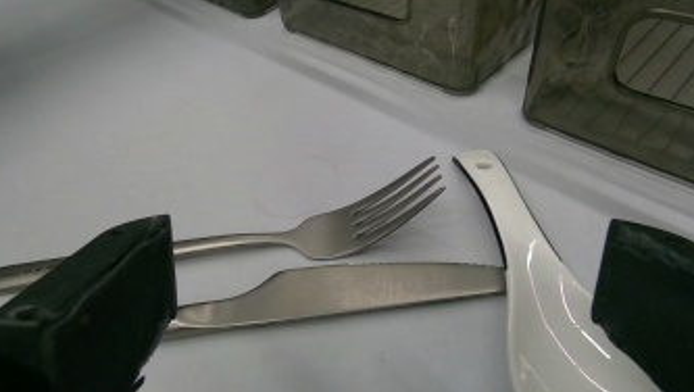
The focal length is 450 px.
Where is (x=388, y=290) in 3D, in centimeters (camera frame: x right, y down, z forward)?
(1.4, 3.3, 15.6)

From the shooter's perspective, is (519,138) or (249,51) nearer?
(519,138)

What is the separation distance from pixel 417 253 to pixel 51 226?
0.166 m

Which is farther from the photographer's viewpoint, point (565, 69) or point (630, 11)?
point (565, 69)

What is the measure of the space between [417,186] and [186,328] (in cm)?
10.4

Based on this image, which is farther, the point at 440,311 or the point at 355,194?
the point at 355,194

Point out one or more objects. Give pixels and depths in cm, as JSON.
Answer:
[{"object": "metal knife", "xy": [344, 292], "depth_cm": 15.8}, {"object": "metal fork", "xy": [355, 222], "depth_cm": 17.9}, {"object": "white ceramic spoon", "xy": [553, 332], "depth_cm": 13.1}]

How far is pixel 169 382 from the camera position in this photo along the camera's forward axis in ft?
0.478

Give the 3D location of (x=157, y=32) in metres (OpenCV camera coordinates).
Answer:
(-0.139, -0.120, 0.328)

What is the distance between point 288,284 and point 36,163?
170 mm

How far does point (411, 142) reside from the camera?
0.210 meters

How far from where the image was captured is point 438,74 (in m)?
0.227

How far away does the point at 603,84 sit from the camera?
17.6 cm

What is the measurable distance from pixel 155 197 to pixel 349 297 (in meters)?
0.109

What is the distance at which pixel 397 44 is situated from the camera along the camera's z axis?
0.774 ft

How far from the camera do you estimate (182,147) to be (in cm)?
23.1

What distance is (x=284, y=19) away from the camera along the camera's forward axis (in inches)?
11.65

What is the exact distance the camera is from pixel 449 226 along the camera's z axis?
0.574ft
